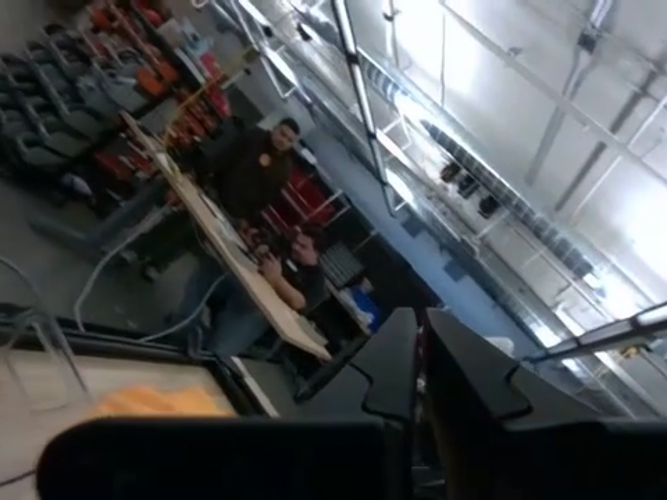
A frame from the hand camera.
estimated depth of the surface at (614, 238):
299.8 centimetres.
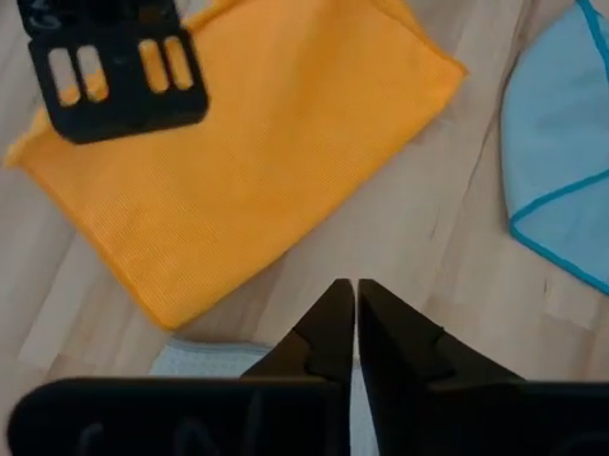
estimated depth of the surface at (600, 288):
31.8 centimetres.
